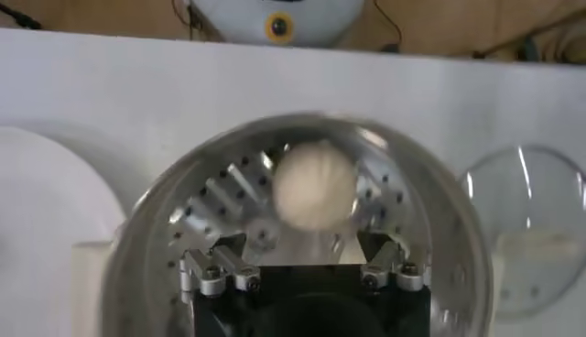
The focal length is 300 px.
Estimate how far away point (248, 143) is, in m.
0.269
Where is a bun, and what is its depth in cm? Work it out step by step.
Pixel: (313, 186)
Edge pixels: (315, 141), (315, 231)
Apparent size = 231 - 141 = 90 px
Physical size ≈ 7.7 cm
Distance = focal length × physical size / apparent size = 300 × 7.7 / 90 = 25.7 cm
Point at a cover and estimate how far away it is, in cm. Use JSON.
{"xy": [531, 229], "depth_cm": 48.4}
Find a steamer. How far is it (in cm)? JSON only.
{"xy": [430, 221], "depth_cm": 28.5}
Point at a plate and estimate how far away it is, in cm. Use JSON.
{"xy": [46, 221], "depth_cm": 38.9}
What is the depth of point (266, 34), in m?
0.873
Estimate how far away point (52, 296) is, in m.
0.402
